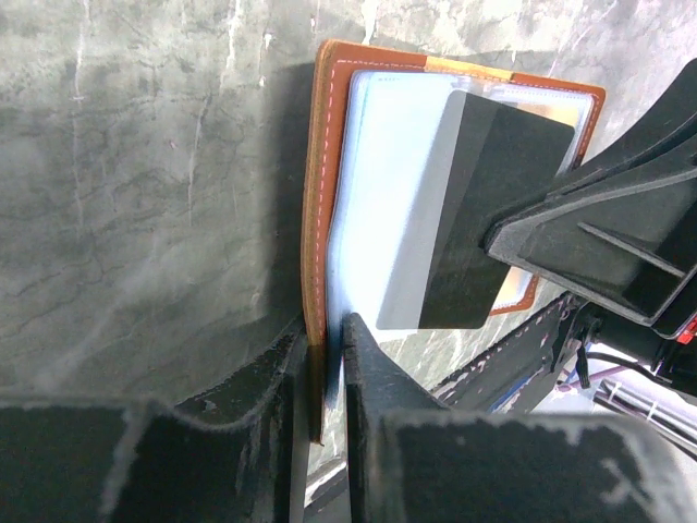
Guess how far point [87, 45] is from the lens. (Unit: centimetres)
=> approximately 8 cm
Say the depth of point [533, 105]. (Unit: centimetres)
=> approximately 16 cm
Does point [112, 258] appear closer to the camera than point [267, 298] in this picture? (Y/N)
=> Y
Which of these two is further from the camera: point [585, 75], point [88, 141]?
=> point [585, 75]
does point [437, 327] sit further than 34 cm away from the lens
(Y/N)
=> N
